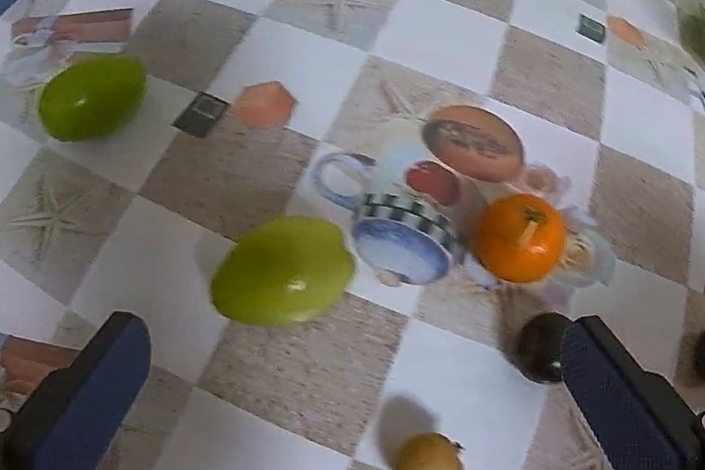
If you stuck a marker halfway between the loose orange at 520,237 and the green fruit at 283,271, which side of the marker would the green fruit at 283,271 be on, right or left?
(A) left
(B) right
(A)

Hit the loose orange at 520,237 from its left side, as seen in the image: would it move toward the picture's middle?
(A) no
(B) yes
(A)

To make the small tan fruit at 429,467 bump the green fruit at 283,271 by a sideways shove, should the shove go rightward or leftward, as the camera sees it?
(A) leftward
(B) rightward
(A)

